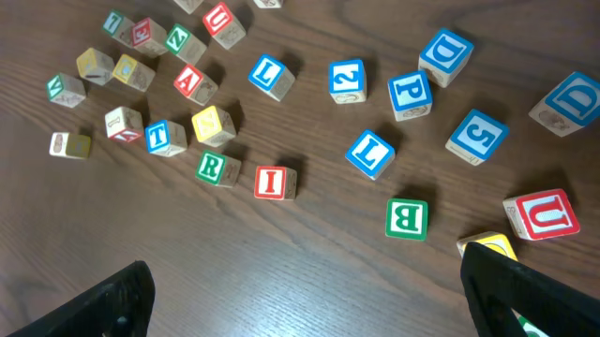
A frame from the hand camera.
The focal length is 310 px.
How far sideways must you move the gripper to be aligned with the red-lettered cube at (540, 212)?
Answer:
168 mm right, roughly.
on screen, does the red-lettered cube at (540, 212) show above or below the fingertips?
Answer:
In the photo, the red-lettered cube at (540, 212) is above the fingertips.
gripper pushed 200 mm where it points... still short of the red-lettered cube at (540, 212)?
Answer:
no
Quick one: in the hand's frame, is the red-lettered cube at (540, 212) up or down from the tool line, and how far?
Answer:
It's 44 mm down.
